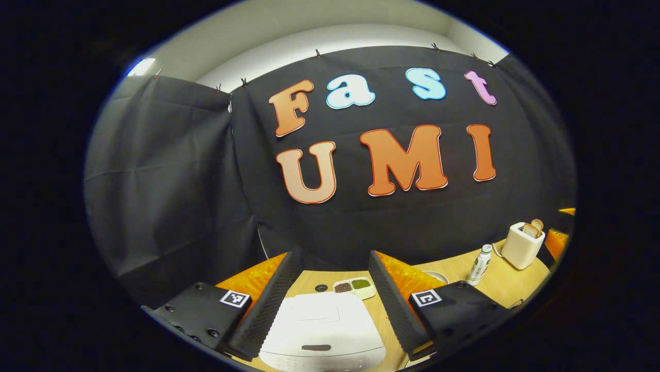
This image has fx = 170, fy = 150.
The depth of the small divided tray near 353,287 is 562 mm.
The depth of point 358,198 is 724 mm.
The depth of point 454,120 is 509 mm.
